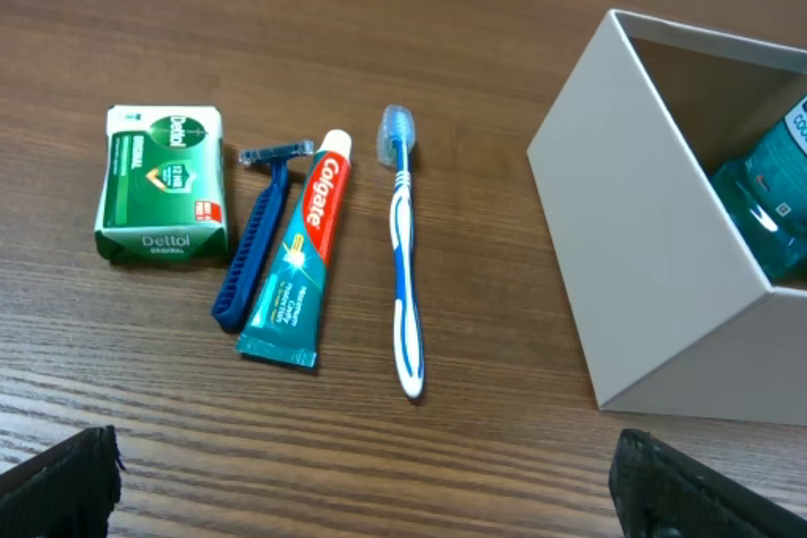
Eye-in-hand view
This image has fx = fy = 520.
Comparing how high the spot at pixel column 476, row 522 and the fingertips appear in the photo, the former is lower.
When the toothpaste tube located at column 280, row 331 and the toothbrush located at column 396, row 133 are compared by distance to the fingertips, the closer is the toothpaste tube.
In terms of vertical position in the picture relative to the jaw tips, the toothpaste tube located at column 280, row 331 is further up.
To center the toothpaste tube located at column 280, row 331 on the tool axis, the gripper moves 3.8 centimetres to the left and 5.1 centimetres down.
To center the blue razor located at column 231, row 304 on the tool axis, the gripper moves 6.0 centimetres to the left and 4.2 centimetres down.
